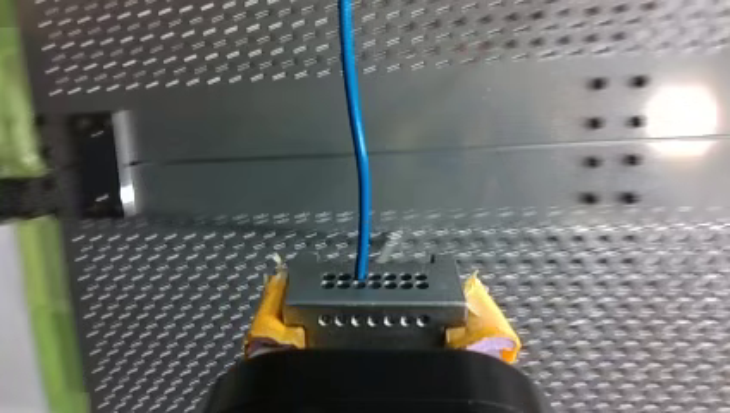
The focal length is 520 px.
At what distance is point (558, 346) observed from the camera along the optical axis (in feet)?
1.507

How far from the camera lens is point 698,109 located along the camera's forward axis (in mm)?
399

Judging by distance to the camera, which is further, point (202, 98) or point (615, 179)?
point (202, 98)

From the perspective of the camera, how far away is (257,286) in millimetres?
496

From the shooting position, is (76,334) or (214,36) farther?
(76,334)

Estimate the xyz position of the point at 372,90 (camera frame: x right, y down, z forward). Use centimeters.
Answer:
(0.5, -11.0, 43.7)

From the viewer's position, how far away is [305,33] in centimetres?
43.6

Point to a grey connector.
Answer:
(371, 298)

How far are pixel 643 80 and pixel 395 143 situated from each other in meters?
0.198

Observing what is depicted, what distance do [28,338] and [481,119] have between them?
516 mm

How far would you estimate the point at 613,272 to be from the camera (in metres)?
0.441

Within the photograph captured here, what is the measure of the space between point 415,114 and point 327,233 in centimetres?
13.2

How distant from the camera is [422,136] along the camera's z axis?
1.441 feet

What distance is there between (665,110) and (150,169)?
17.48 inches

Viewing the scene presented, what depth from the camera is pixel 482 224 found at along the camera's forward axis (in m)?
0.447

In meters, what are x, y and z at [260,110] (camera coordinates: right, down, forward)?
(-0.094, -0.097, 0.458)

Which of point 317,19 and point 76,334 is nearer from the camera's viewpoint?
point 317,19

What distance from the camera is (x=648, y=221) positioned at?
0.424 metres

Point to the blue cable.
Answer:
[353, 129]
